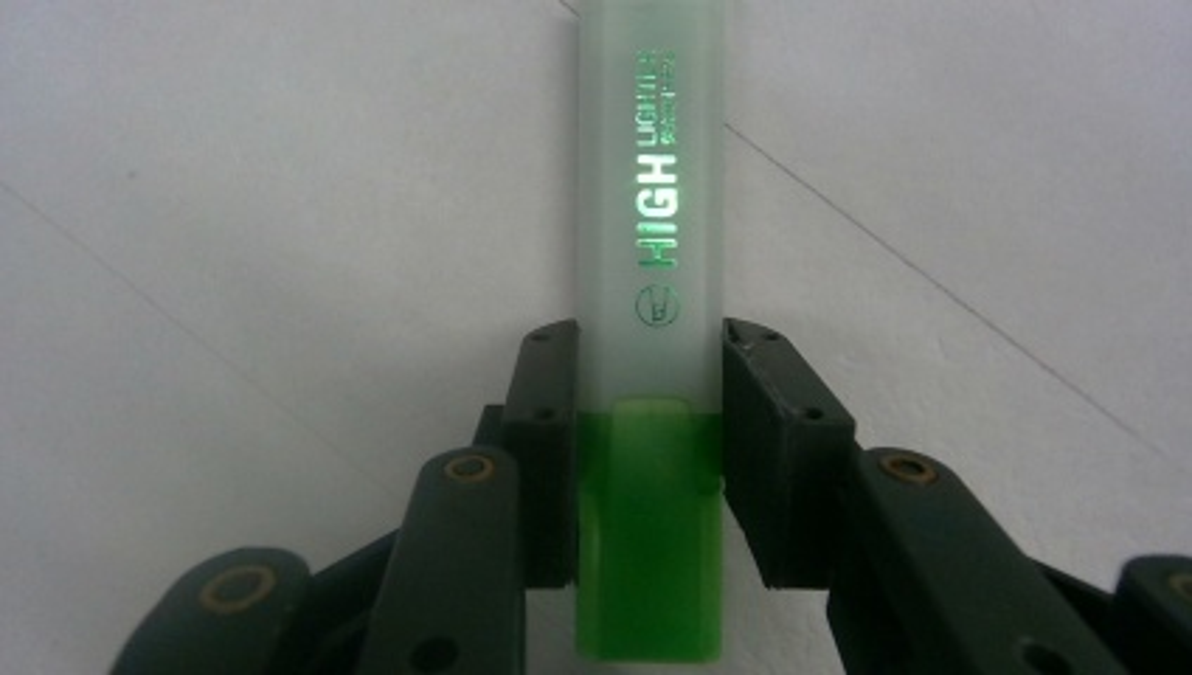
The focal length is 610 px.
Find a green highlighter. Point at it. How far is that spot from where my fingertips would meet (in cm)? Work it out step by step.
Where the fingertips would meet: pixel (643, 372), depth ≈ 11.2 cm
Green highlighter: pixel (650, 40), depth ≈ 9.0 cm
Forward = object depth - fingertip depth = 9.0 - 11.2 = -2.2 cm
Right of the fingertips ≈ -0.1 cm
Down from the fingertips ≈ -5.0 cm
Straight-line distance = √(forward² + right² + down²) = √((-2.2)² + (-0.1)² + (-5.0)²) = 5.5 cm
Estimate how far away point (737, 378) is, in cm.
8.2
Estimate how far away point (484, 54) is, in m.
0.116
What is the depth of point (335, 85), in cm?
11.5
